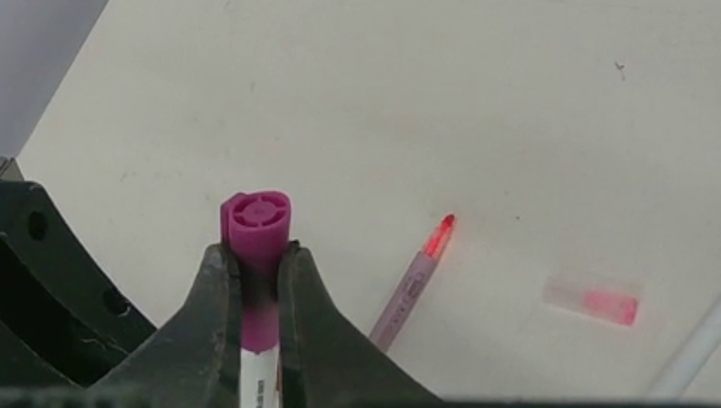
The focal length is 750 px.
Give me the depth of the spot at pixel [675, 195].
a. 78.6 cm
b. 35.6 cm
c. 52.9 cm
b
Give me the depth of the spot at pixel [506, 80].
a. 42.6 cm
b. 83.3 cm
a
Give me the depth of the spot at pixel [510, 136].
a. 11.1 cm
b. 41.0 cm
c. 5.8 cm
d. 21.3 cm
b
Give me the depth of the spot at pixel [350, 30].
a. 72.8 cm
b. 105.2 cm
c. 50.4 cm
c
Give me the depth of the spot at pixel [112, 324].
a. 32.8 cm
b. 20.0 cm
b
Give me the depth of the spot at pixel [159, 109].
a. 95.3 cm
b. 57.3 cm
b
